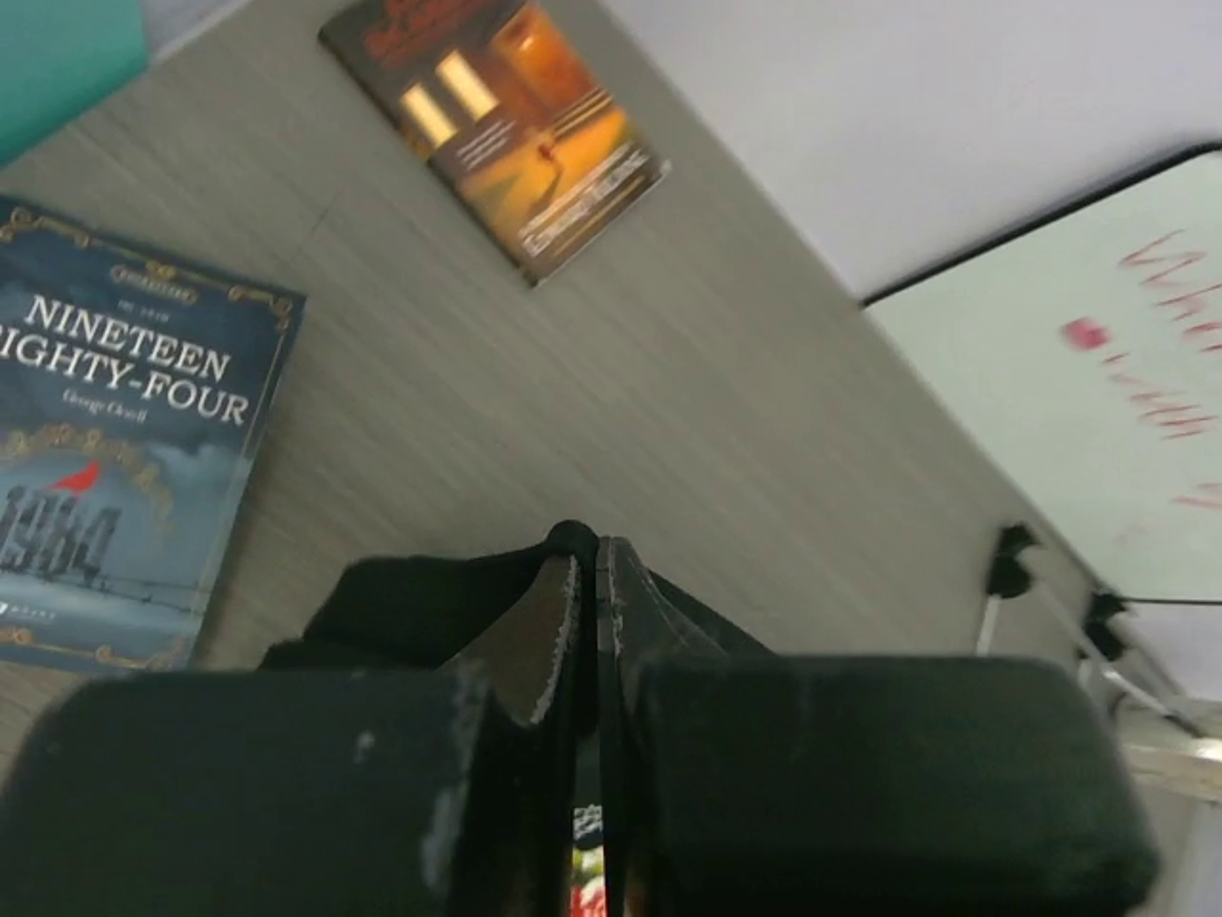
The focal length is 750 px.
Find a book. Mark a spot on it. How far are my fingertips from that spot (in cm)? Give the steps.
Where the fingertips would meet: at (595, 554), depth: about 14.9 cm
Book: at (142, 354), depth: about 37.0 cm
Forward = object depth - fingertip depth = 37.0 - 14.9 = 22.1 cm
Right of the fingertips: about -23.1 cm
Down from the fingertips: about -7.2 cm
Total distance = sqrt(forward^2 + right^2 + down^2) = sqrt(22.1^2 + (-23.1)^2 + (-7.2)^2) = 32.8 cm
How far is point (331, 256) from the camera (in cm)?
43.8
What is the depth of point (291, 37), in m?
0.44
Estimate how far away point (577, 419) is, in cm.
50.0
